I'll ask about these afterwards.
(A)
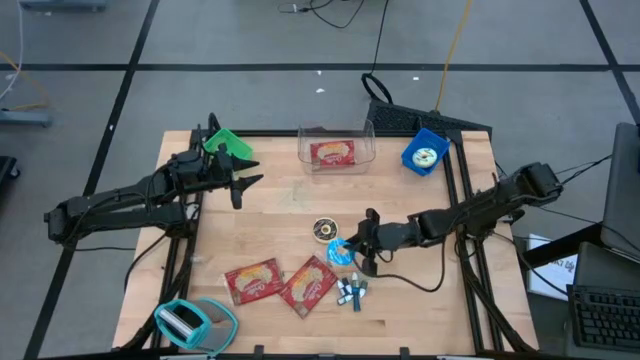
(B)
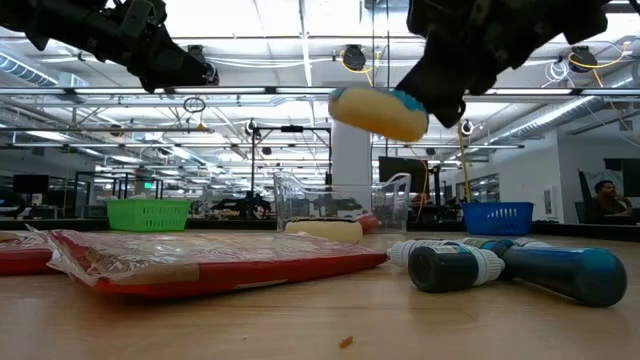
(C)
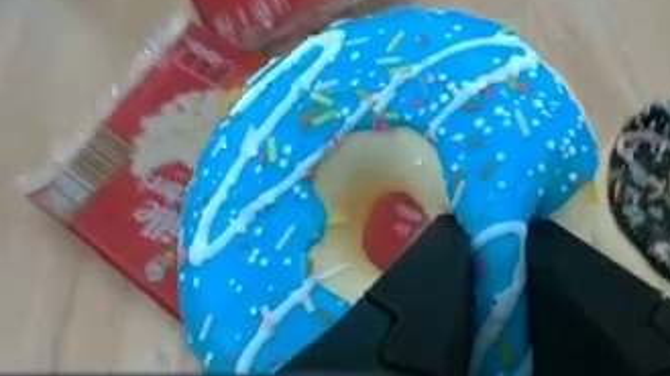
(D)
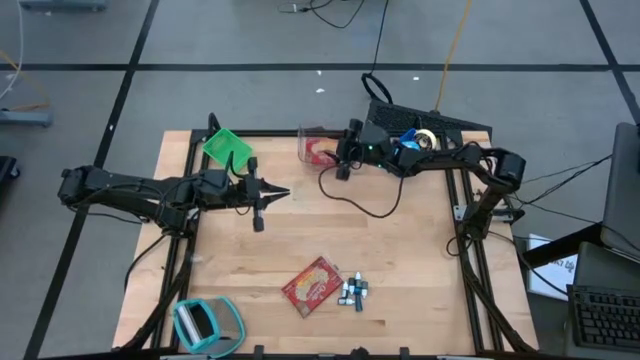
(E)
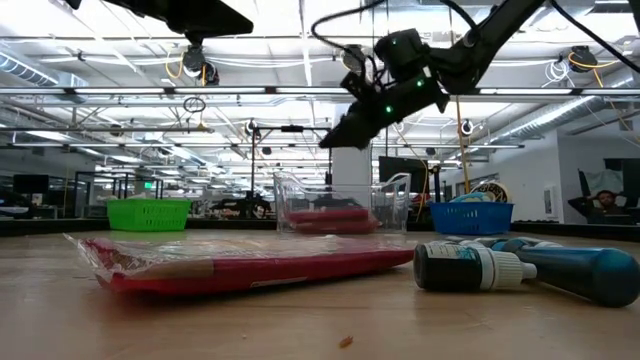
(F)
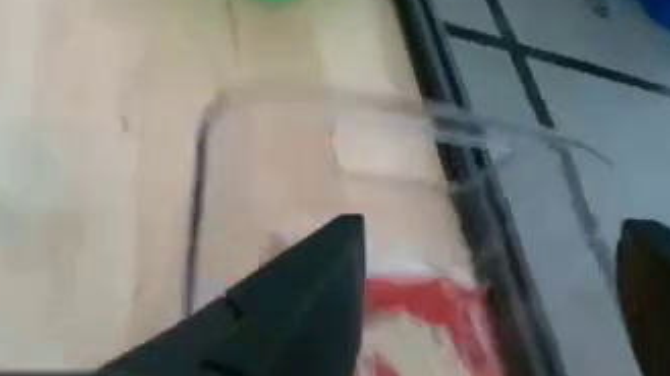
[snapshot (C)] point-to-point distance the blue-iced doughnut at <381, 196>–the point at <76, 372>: 193 mm
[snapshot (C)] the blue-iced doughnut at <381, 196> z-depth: 117 mm
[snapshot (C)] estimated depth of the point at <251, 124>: 126 mm
